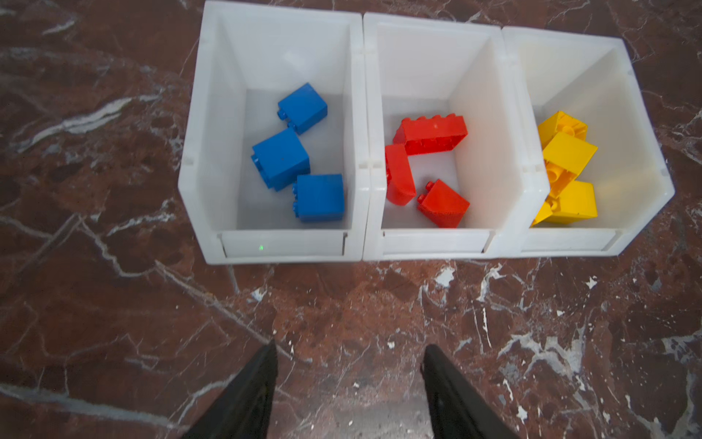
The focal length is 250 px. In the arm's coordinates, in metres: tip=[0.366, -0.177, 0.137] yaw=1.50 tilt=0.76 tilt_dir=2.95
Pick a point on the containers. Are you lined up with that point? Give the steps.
Containers: pixel (280, 243)
Spot straight below the gripper: (330, 324)
Offset right in the picture ≈ -0.040 m
Offset up in the picture ≈ 0.058 m
Picture right, in the arm's axes = (cos(yaw), sin(yaw)) = (cos(1.50), sin(1.50)) = (0.071, 0.997)
Picture up, in the arm's axes = (-sin(yaw), cos(yaw)) = (-0.997, 0.071)
Move = offset right * picture right + offset up * picture up = -0.040 * (0.071, 0.997) + 0.058 * (-0.997, 0.071) = (-0.061, -0.036) m
Target = tip + move = (0.366, -0.177) + (-0.061, -0.036) = (0.305, -0.213) m
Length of the move = sqrt((-0.061)^2 + (-0.036)^2) = 0.071 m
Lined up (within 0.02 m)? 0.071 >= 0.02, so no
